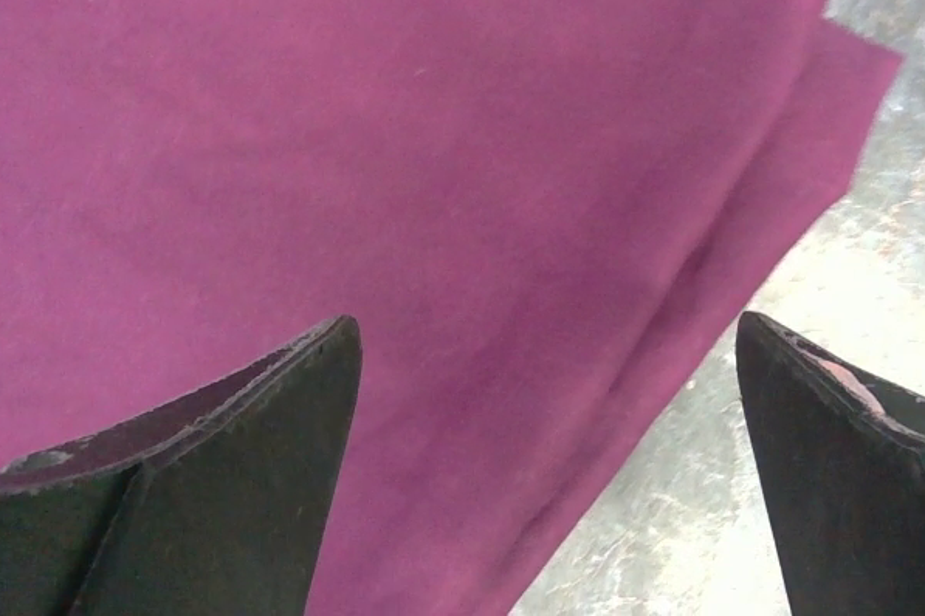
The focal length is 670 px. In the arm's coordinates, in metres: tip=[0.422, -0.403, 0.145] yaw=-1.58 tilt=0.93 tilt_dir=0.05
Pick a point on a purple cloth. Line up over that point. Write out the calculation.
Purple cloth: pixel (464, 106)
Going straight down, the gripper lands at: (559, 318)
Error right in the picture ≈ -0.030 m
Error up in the picture ≈ 0.065 m
Picture right, in the arm's axes = (cos(yaw), sin(yaw)) = (cos(-1.58), sin(-1.58)) = (-0.009, -1.000)
Picture up, in the arm's axes = (-sin(yaw), cos(yaw)) = (1.000, -0.009)
Move = error right × picture right + error up × picture up = -0.030 × (-0.009, -1.000) + 0.065 × (1.000, -0.009) = (0.065, 0.029) m
New position = tip + move = (0.422, -0.403) + (0.065, 0.029) = (0.487, -0.374) m
Distance to move = √(0.065² + 0.029²) = 0.071 m
Lined up before the move (within 0.02 m)? 0.071 ≥ 0.02, so no
